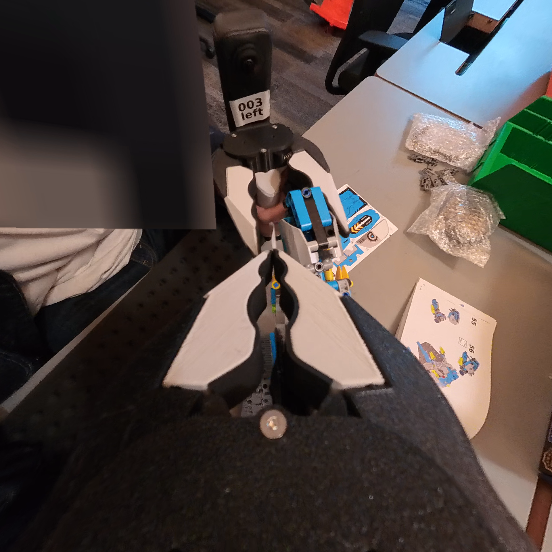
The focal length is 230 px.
[INFO] real distance the sticker sheet at (367, 227) to the thin white strip at (273, 236): 0.285 m
[INFO] lens-to-thin white strip at (273, 236) distance: 0.190 m
[INFO] the sticker sheet at (367, 227) behind the point at (166, 275) (depth): 0.084 m
